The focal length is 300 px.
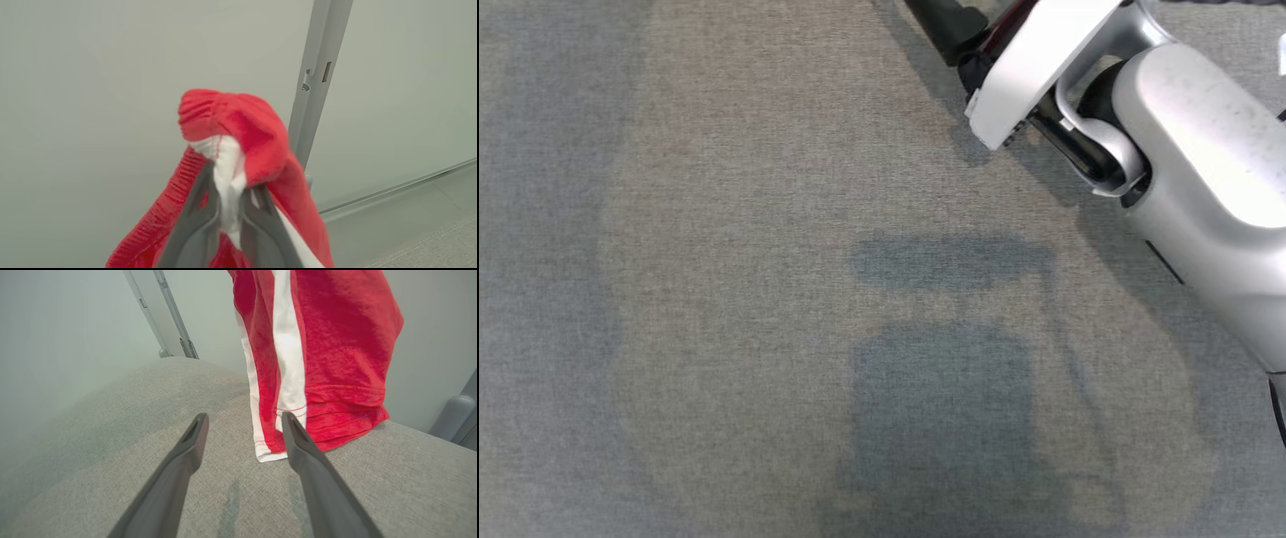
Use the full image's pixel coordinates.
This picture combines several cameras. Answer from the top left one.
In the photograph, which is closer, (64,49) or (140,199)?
(64,49)

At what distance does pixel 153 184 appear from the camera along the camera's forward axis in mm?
423

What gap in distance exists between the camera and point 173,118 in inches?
14.76

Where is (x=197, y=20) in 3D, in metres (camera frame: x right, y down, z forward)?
(-0.044, -0.120, 0.320)

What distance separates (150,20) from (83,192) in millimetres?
243

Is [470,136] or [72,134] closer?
[72,134]

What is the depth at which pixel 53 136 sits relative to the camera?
0.321 m

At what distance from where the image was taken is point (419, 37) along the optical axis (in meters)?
0.491

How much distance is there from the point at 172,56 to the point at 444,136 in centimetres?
69.0

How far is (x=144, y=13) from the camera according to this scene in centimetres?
29.2

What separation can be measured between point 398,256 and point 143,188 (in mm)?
337

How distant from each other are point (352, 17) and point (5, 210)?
51.6 centimetres

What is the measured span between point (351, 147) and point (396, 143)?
0.134 metres

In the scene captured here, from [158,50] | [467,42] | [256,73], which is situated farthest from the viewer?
[467,42]

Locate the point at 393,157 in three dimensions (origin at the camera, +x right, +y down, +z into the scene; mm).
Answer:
(349, 53, 680)

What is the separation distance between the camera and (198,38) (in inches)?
13.04

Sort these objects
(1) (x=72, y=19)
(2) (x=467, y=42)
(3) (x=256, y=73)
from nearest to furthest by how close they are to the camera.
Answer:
(1) (x=72, y=19), (3) (x=256, y=73), (2) (x=467, y=42)

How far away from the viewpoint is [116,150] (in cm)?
36.6

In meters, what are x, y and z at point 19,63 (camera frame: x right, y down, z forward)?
(-0.207, -0.068, 0.267)

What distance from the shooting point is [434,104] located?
2.038ft

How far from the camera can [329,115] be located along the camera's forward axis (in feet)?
1.667

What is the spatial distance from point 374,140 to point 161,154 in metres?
0.431
